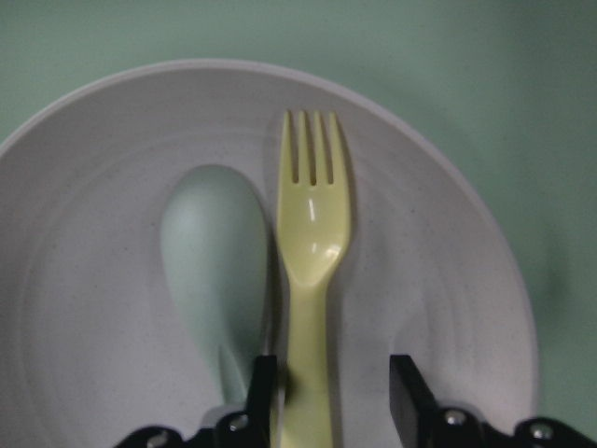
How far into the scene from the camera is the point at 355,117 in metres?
0.129

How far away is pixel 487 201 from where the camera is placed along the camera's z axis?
15.3 cm

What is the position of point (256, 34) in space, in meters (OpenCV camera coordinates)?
(-0.015, -0.068, 0.153)

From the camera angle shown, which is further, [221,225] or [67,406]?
[67,406]

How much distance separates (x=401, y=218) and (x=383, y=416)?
0.242 ft

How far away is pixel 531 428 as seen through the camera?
0.339 feet

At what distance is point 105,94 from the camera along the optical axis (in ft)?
0.423

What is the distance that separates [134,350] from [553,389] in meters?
0.156

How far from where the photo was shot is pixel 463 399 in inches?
5.93

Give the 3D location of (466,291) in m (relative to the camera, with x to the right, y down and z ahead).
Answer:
(0.056, 0.022, 0.144)

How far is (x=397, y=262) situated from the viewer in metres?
0.152

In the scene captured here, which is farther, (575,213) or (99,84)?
(575,213)

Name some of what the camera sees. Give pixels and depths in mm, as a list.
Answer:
- plate [448,281]: 148 mm
- pale-yellow fork [312,234]: 148 mm
- pale grey-green spoon [215,253]: 141 mm

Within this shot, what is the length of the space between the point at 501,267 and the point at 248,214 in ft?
0.267

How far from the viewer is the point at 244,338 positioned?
0.487 ft

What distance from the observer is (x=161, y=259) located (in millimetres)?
159

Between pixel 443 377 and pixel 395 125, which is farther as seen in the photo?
pixel 443 377

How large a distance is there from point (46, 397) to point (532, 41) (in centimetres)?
21.8
